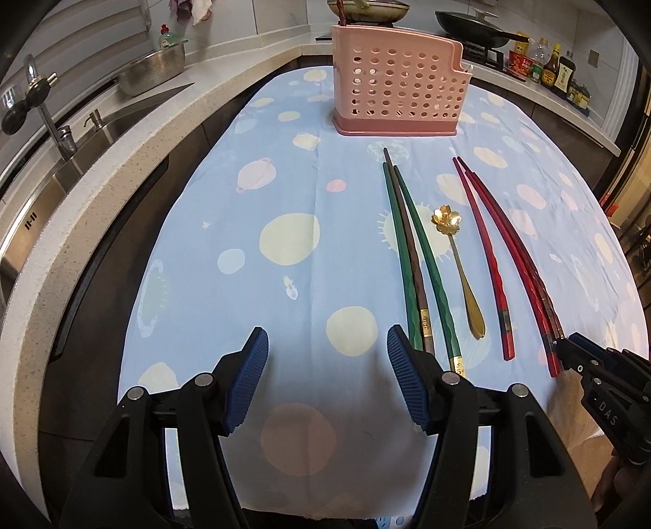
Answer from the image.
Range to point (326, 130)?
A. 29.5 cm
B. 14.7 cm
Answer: A
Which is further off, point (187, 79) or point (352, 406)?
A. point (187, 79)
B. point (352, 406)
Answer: A
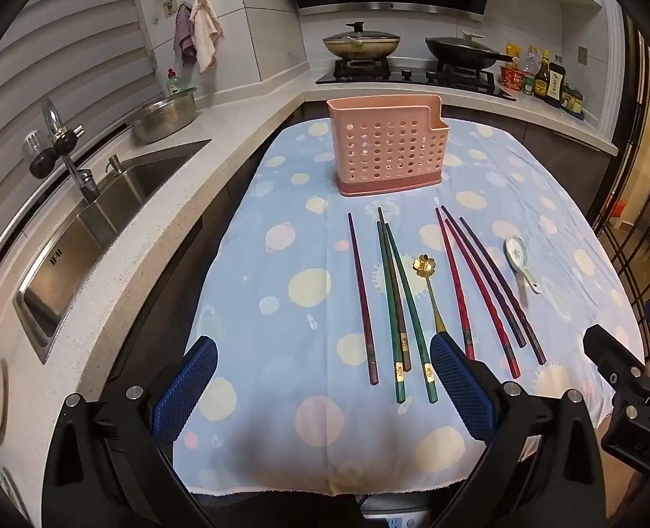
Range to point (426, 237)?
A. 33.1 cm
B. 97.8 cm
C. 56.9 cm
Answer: A
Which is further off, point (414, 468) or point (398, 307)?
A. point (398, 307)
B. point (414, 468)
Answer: A
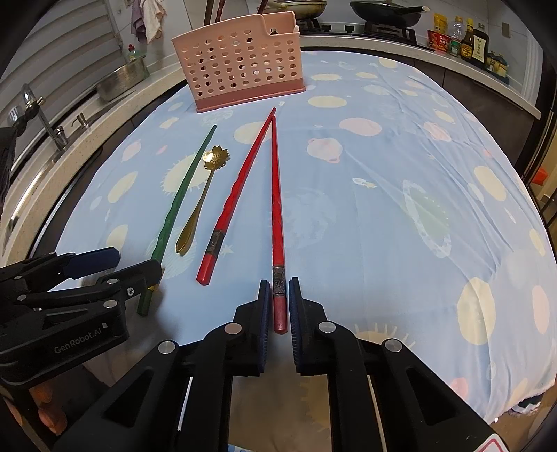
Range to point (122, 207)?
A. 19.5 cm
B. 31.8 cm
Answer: A
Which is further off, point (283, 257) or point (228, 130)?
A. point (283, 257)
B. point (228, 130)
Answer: B
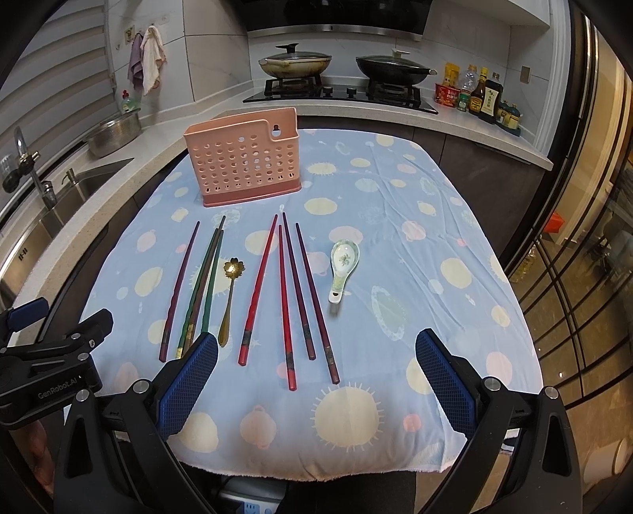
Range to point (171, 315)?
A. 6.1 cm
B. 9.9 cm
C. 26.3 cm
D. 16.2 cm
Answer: C
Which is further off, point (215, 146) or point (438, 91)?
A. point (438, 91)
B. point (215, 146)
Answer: A
